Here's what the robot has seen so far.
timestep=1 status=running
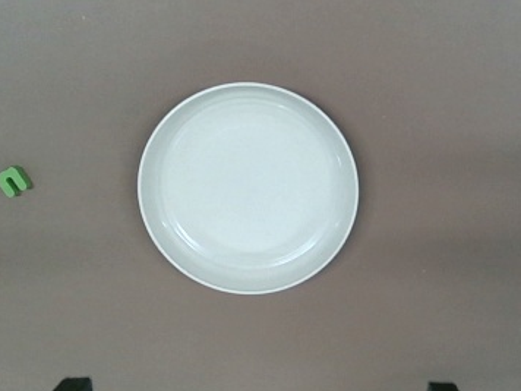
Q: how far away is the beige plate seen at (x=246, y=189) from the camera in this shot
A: 21.0 in
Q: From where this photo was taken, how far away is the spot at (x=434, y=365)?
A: 22.8 in
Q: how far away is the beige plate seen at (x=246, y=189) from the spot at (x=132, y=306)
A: 6.8 in
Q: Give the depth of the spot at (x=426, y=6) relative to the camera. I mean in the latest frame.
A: 18.8 in
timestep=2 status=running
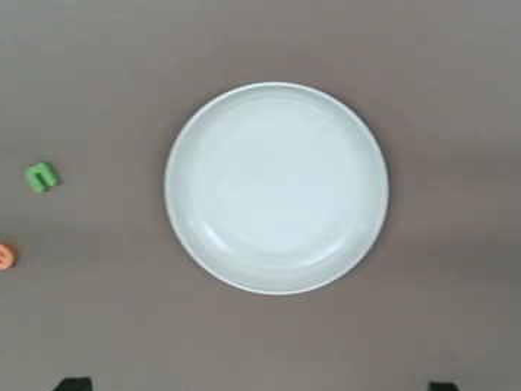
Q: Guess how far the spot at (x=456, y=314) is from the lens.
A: 21.8 in
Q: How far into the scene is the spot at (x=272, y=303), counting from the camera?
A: 22.4 in
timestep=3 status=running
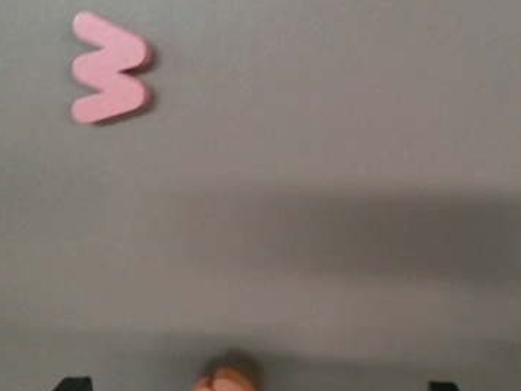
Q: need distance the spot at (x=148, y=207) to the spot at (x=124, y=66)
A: 2.0 in
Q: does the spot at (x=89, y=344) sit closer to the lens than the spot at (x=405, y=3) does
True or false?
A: False
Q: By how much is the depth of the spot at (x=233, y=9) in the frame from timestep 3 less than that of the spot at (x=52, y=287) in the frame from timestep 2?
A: 15.6 in
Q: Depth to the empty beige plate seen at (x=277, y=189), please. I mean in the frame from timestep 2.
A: 20.8 in
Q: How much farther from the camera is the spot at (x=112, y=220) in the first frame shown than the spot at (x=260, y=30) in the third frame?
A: 14.4 in
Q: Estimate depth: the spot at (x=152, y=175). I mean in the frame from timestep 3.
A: 8.1 in
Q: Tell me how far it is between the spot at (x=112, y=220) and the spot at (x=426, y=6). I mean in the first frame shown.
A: 13.8 in
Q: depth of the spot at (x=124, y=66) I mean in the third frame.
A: 7.5 in
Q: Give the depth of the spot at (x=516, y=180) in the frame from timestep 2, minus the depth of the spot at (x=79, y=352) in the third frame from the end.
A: -3.7 in
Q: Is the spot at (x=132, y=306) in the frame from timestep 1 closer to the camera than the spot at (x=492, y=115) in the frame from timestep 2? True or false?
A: False
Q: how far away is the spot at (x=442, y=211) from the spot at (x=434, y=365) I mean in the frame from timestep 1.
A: 6.7 in
